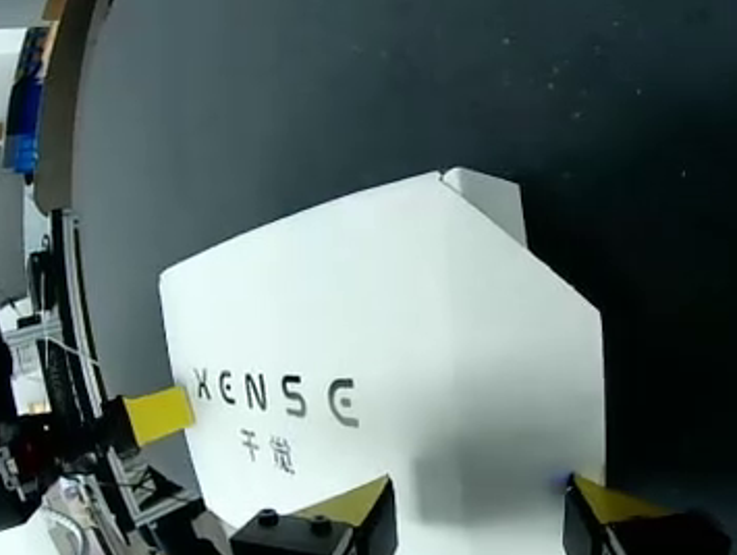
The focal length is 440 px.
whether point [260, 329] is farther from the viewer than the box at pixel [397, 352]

Yes.

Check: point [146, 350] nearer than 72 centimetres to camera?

Yes.

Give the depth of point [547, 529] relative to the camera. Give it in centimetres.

About 10.3 centimetres.

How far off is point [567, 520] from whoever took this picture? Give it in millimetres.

About 94 millimetres.

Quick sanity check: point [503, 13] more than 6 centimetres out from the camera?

Yes.

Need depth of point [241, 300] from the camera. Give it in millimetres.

Close to 174 millimetres.

